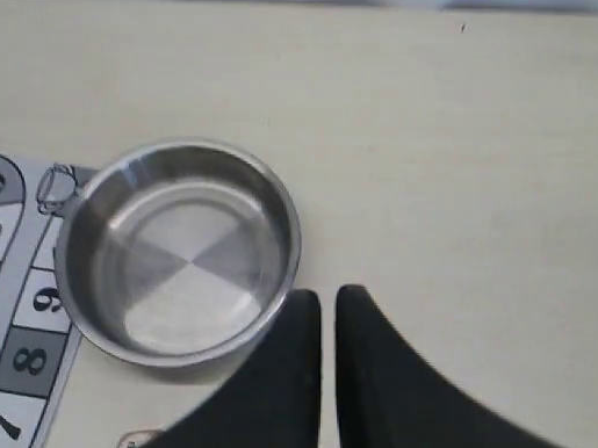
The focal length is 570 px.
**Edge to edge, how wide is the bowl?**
Approximately 17.7 cm.

